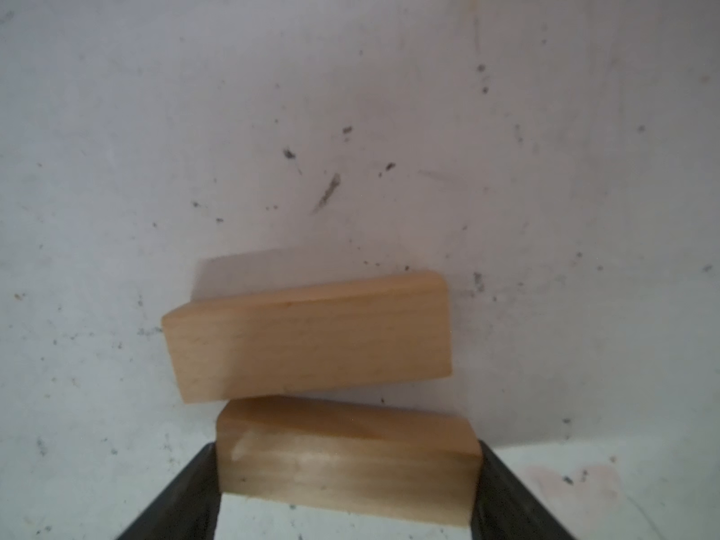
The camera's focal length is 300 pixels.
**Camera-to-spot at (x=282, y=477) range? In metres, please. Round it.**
0.08 m.

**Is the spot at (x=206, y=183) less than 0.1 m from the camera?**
Yes.

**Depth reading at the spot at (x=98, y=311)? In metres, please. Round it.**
0.09 m.

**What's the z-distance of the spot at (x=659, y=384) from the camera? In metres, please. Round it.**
0.10 m.

